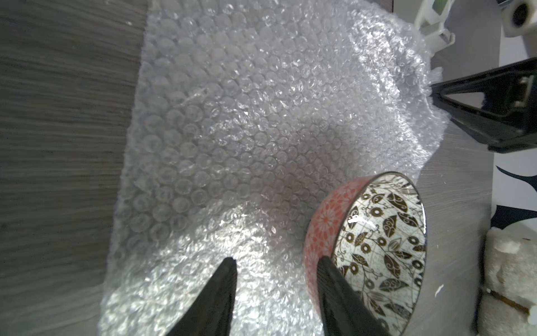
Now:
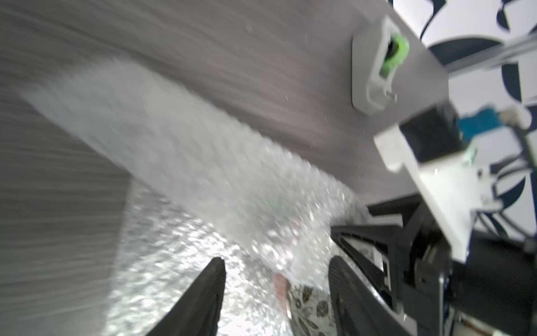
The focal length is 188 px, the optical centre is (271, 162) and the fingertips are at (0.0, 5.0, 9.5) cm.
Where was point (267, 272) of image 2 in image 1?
[294, 256]
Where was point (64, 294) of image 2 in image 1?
[44, 308]
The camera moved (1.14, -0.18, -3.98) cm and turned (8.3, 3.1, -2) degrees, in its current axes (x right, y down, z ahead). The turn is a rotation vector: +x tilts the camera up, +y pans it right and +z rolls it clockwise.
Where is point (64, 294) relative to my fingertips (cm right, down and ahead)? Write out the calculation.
Match in image 1: (44, 308)
Lens distortion: small
With the camera's turn undone = (44, 308) rotated by (-8.3, -3.1, 2) degrees = (-26, 362)
Parallax in x = -26 - 64 = -90 px
Pixels from centre = -26 - 271 = -297 px
Depth = (focal length * move right - pixels from centre * move ahead) / parallax = (188 * 1.14 - (-297) * (-3.98)) / (-90) = (214.32 - 1182.06) / (-90) = -967.74 / (-90) = 10.8 cm
Right of the camera ≈ -11.9 cm
Down from the camera ≈ 7.1 cm
From the fingertips = (right, down, depth) - fingertips = (-11.9, 7.1, 10.8) - (0.0, 5.0, 9.5) = (-11.9, 2.1, 1.3) cm
Between the fingers? no
